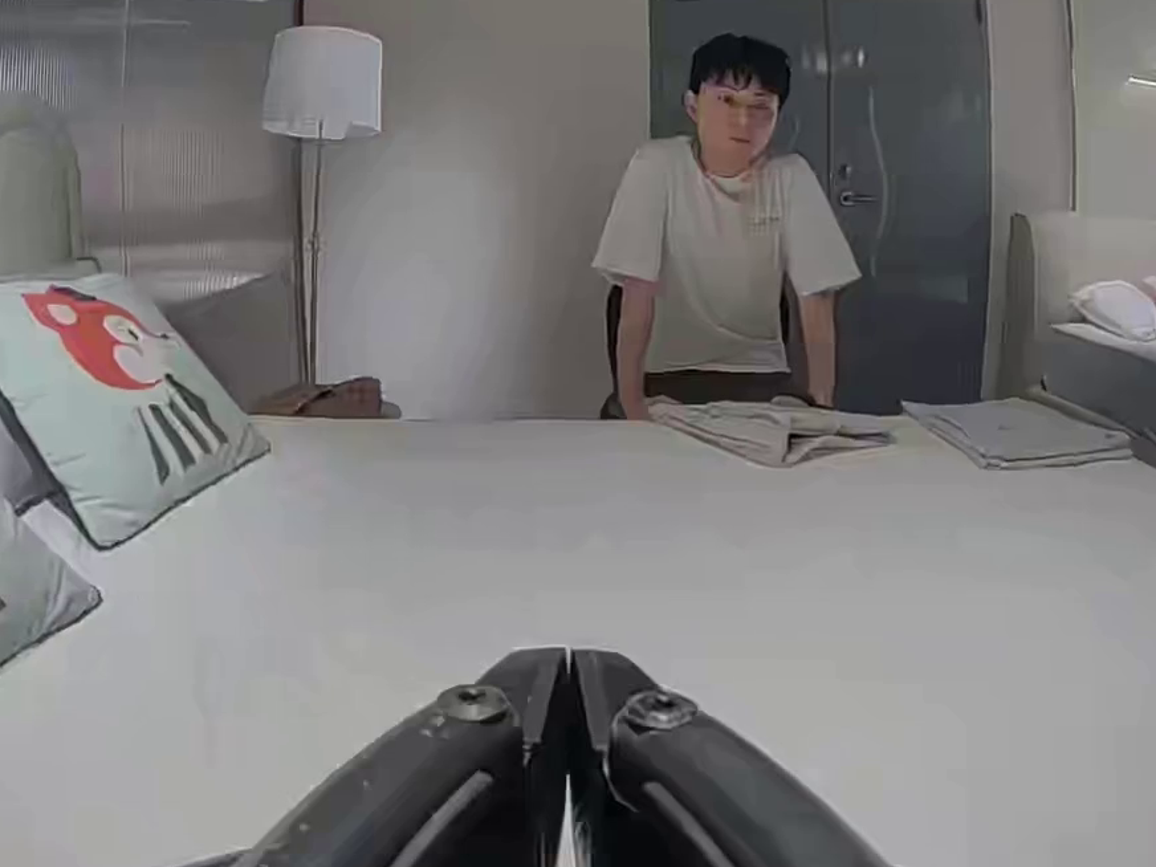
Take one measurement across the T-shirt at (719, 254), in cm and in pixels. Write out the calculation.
Real size ≈ 52.3 cm
Edge pixels: (595, 254), (851, 254)
Apparent size = 851 - 595 = 256 px
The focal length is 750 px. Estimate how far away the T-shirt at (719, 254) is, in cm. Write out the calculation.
Distance from the camera = focal length × real size / apparent size = 750 × 52.3 / 256 = 153.2 cm
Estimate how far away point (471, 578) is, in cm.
73.5
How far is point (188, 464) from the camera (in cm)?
91.0
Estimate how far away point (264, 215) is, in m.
2.44
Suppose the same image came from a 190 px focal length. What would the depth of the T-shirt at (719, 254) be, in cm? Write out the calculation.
Distance from the camera = focal length × real size / apparent size = 190 × 52.3 / 256 = 38.8 cm
